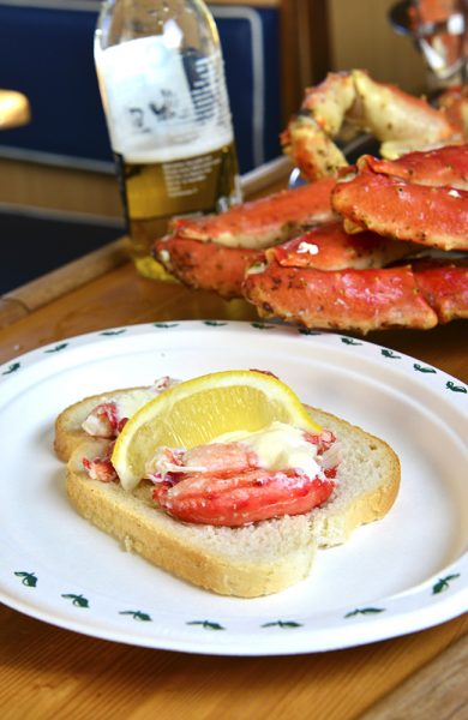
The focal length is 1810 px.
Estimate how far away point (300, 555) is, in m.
0.628
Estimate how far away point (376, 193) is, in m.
0.754
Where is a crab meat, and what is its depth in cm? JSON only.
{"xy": [243, 486], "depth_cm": 64.0}
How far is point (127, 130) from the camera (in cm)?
88.3
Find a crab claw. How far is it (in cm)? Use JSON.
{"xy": [363, 115], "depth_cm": 92.2}
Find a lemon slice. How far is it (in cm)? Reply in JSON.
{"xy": [205, 415], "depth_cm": 67.9}
